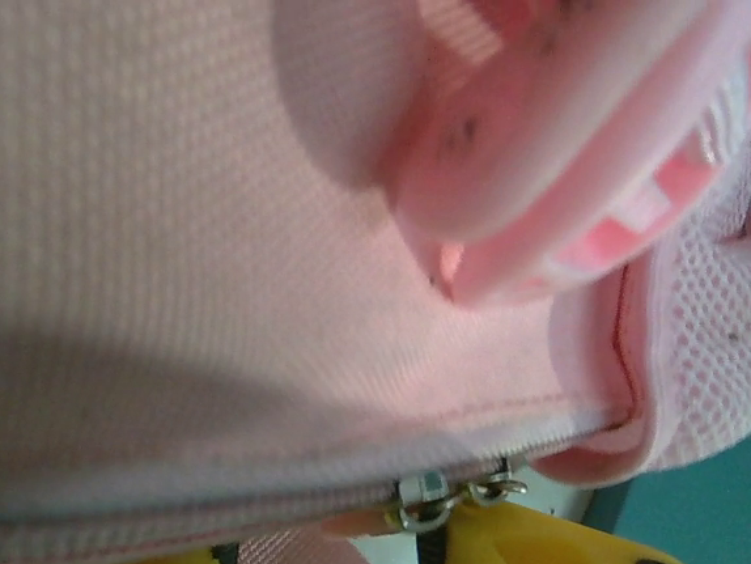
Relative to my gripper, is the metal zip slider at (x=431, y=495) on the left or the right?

Right.

